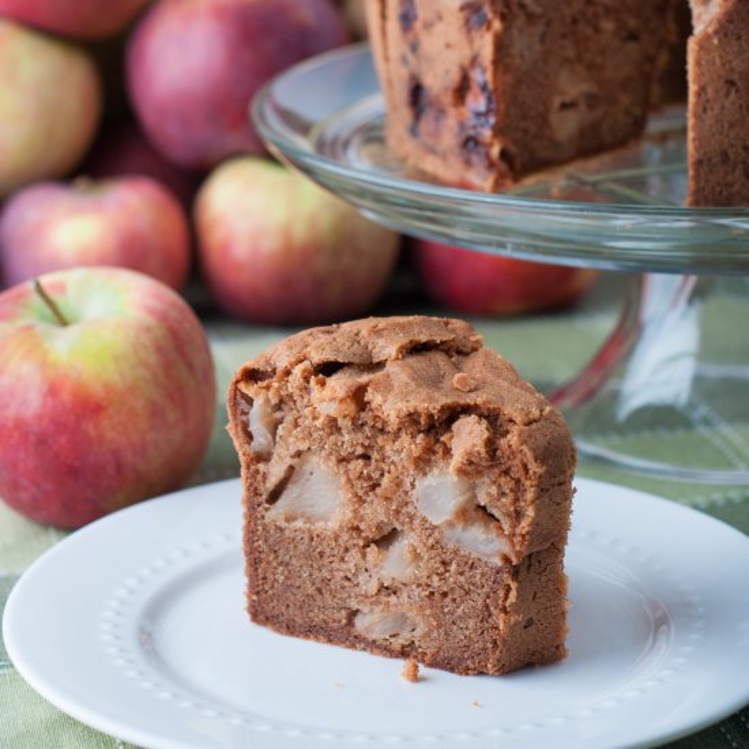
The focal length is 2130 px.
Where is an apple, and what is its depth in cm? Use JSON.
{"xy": [288, 247], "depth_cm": 79.4}
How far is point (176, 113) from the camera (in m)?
0.811
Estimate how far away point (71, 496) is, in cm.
62.8
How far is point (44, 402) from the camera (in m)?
0.617
